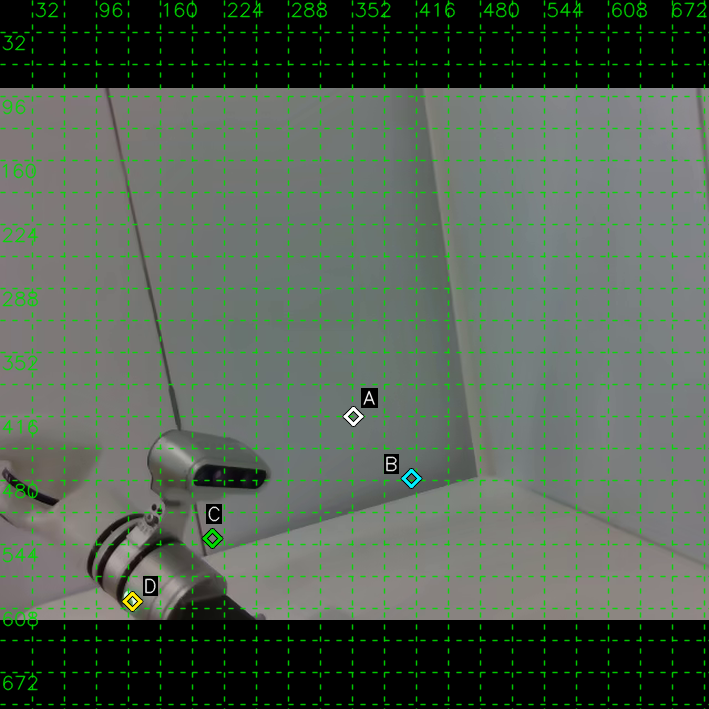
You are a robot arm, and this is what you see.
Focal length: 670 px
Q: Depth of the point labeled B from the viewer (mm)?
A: 1013
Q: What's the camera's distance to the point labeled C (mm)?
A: 914
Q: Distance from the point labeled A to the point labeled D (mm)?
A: 516
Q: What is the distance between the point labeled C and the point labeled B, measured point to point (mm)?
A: 301
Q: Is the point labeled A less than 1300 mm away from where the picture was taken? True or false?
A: true
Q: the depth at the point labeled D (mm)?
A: 475
